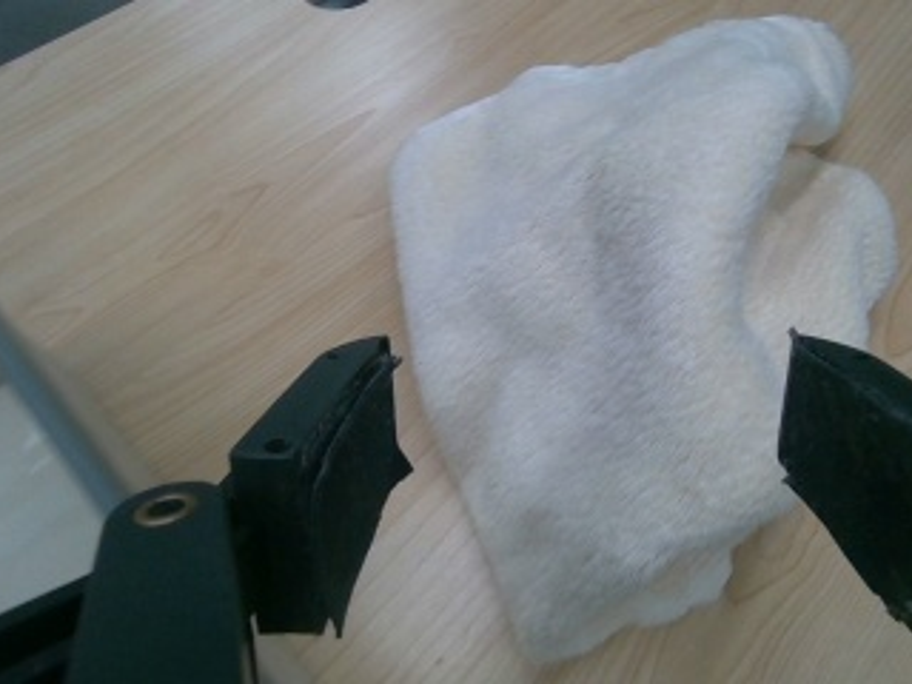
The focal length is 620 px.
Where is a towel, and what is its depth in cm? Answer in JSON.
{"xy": [634, 326], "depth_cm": 18.5}
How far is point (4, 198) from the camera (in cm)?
30.2
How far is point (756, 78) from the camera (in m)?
0.195
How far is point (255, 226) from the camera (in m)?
0.292
